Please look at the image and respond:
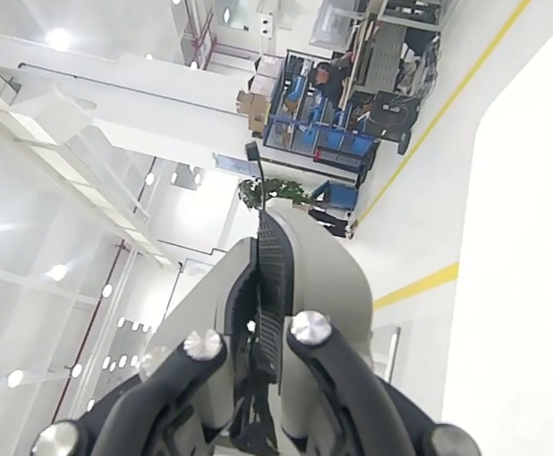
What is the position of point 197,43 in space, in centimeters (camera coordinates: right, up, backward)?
(-137.0, 314.1, -675.2)

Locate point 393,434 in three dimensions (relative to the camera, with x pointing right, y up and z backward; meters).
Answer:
(0.020, -0.036, -0.070)

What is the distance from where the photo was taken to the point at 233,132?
455.5 centimetres

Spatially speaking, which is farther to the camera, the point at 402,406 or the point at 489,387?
the point at 489,387

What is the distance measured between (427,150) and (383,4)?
1.496 m

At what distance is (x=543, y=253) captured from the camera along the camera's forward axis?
441 millimetres

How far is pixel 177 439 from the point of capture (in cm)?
7.9

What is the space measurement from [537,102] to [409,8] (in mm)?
4062

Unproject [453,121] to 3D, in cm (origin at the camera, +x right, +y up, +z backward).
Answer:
(123.6, 75.1, -287.5)

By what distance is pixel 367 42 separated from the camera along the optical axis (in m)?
3.899

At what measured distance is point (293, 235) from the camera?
0.110m

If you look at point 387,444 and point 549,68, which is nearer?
point 387,444

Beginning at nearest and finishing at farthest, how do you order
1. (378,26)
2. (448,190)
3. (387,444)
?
(387,444) < (448,190) < (378,26)

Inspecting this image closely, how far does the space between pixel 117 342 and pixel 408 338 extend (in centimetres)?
572.0

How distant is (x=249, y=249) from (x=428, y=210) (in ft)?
9.713

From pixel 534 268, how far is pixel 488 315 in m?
0.094

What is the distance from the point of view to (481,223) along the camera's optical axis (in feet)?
1.946

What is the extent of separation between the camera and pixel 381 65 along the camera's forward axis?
391.8cm

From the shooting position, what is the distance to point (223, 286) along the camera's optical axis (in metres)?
0.105

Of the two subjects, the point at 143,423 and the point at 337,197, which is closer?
the point at 143,423

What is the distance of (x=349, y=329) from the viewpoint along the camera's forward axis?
0.327 feet

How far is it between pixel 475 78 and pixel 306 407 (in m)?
3.086

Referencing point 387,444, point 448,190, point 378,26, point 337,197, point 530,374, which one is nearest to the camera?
point 387,444
